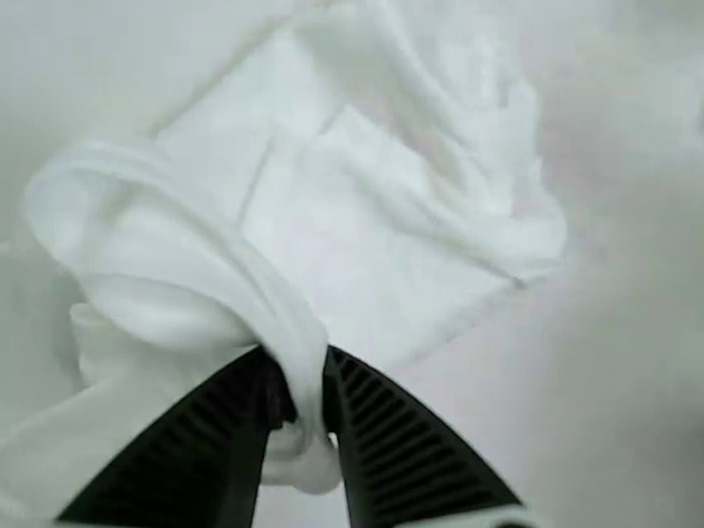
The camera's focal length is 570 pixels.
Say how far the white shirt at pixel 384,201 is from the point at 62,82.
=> 12.0 centimetres
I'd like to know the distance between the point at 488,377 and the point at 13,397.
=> 19.6 centimetres
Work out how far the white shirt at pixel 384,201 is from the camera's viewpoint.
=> 20.6 centimetres
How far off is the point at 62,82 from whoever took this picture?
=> 19.8 centimetres
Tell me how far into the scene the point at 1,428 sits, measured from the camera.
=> 23.5 centimetres
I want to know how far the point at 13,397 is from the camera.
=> 23.1 centimetres
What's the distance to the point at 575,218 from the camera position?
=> 21.0 centimetres
